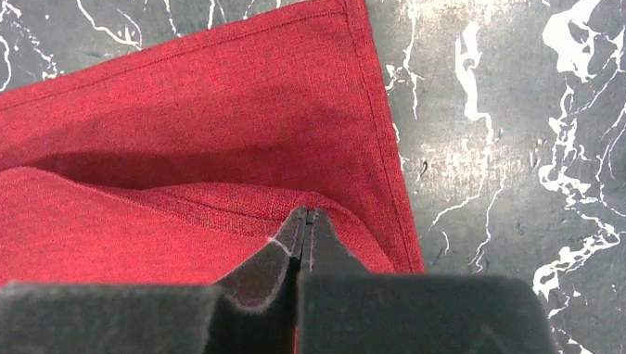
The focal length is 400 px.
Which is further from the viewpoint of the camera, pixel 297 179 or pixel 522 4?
pixel 297 179

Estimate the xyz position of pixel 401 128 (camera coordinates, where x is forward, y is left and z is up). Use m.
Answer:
(0.231, -0.051, 0.028)

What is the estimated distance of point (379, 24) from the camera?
0.699 feet

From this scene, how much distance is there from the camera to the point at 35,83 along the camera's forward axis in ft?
0.822

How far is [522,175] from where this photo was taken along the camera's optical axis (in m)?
0.231

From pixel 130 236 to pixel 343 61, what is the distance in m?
0.188

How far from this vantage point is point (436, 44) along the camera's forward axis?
213 mm

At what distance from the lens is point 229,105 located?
239mm

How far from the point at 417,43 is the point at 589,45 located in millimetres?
89

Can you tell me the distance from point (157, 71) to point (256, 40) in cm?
6.3

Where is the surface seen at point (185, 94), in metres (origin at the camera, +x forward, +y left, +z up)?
(0.240, 0.075, 0.049)

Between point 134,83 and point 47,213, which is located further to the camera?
point 47,213

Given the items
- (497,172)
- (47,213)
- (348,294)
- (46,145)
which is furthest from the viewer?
(47,213)

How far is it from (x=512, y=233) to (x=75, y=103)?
0.927ft

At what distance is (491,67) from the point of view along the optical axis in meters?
0.213

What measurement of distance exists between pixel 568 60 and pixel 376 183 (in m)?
0.123

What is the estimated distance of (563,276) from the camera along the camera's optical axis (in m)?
0.250

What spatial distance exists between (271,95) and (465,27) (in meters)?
0.113

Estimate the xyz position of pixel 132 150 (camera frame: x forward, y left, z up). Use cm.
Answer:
(25.8, 11.4, 1.7)

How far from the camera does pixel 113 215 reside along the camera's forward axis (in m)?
0.279

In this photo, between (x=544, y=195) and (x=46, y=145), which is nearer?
(x=544, y=195)

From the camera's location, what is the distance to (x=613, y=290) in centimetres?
24.9

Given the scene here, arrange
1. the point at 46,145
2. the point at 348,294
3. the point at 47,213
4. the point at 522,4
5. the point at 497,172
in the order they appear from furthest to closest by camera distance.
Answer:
the point at 47,213 > the point at 46,145 > the point at 497,172 > the point at 522,4 > the point at 348,294
